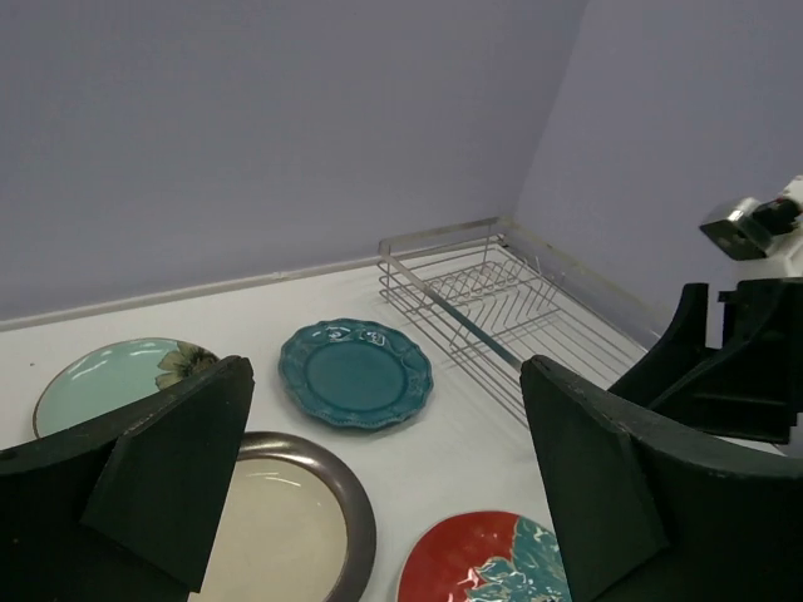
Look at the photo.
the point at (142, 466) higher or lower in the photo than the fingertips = Lower.
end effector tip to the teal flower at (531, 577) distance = 423 millimetres.
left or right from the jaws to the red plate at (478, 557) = Right.
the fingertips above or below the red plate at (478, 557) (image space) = Above.
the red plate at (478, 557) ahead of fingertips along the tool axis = 28 millimetres.
